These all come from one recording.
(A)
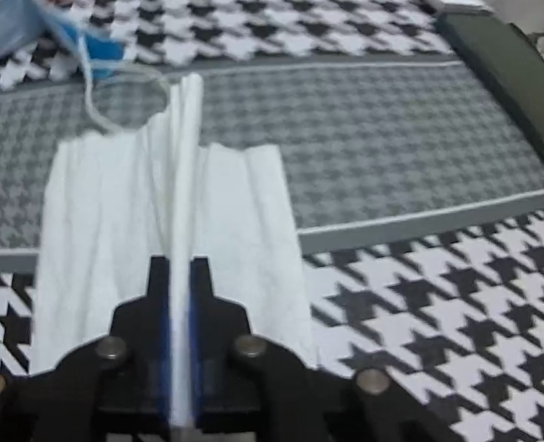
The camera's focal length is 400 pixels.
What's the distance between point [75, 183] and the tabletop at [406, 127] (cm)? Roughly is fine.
16 cm.
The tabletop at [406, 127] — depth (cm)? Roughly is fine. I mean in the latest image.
19 cm.
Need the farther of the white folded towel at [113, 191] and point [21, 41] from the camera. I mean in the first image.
Point [21, 41].
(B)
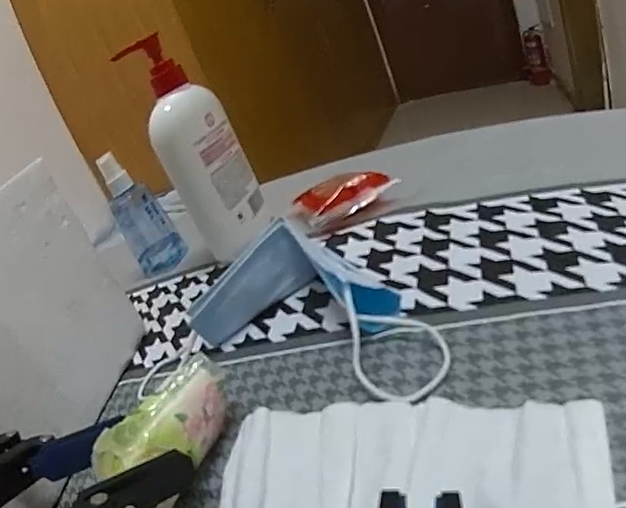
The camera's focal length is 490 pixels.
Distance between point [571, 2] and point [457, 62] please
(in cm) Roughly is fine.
138 cm.
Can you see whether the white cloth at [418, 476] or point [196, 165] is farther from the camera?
Point [196, 165].
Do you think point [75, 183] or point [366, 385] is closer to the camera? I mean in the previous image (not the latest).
Point [366, 385].
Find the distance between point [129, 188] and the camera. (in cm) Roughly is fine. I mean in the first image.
14 cm.
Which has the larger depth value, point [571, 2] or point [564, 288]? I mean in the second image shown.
Point [571, 2].
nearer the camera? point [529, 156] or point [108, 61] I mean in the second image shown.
Point [529, 156].
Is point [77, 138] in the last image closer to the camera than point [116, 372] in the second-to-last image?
No.
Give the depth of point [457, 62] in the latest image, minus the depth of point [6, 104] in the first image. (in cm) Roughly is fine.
323 cm.
